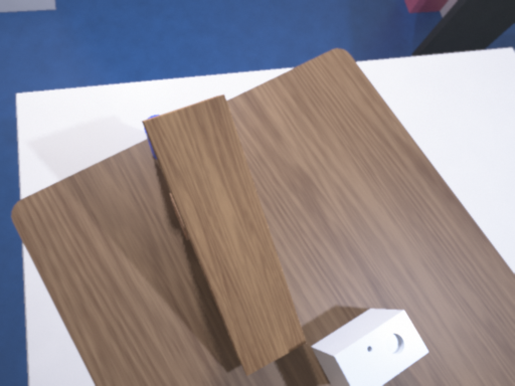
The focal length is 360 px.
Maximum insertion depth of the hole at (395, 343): 0.6 cm
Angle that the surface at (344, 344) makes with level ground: 89 degrees
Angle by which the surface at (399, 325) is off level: 0 degrees
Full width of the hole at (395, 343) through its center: 1.8 cm
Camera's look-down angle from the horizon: 71 degrees
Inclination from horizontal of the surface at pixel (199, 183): 30 degrees
